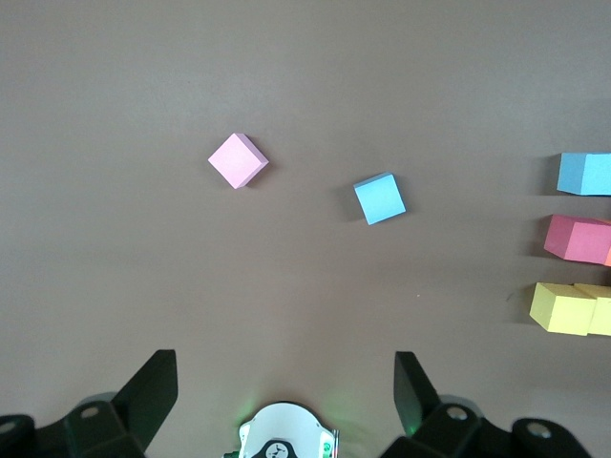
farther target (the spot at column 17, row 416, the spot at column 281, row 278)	The spot at column 281, row 278
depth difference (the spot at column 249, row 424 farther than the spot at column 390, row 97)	0.146 meters
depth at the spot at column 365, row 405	0.712 meters
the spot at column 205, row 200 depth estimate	0.645 meters
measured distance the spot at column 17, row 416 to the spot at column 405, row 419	0.123 meters
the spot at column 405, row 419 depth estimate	0.133 meters
